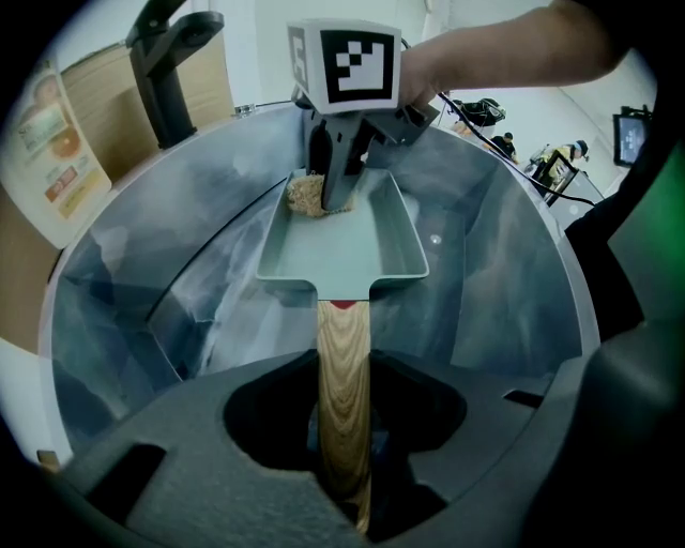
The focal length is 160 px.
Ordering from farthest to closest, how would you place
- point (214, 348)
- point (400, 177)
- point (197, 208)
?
point (400, 177), point (197, 208), point (214, 348)

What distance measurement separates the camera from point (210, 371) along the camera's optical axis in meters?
0.12

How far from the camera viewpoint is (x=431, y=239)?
8.22 inches

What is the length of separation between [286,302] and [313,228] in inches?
4.11

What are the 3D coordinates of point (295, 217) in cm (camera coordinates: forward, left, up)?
(22.0, 6.6, 7.8)

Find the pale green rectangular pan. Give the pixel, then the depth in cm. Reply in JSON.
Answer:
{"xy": [344, 253], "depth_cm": 18.8}

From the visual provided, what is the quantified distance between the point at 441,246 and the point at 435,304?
0.09 meters

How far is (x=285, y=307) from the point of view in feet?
0.52

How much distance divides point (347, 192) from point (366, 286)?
0.12 metres

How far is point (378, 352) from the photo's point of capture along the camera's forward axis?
0.10 m

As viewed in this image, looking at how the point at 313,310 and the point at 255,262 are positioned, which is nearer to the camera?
the point at 313,310

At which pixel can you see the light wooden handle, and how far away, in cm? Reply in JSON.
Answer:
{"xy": [346, 364], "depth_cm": 9.5}

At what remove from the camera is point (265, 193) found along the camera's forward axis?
0.857 feet

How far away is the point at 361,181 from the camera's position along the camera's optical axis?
238 millimetres

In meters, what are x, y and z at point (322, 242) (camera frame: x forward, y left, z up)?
(0.197, 0.024, 0.037)

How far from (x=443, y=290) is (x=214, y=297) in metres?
0.27

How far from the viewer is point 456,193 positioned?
0.22 m

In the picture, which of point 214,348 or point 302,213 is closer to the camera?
point 214,348

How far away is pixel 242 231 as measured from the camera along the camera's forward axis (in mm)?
213
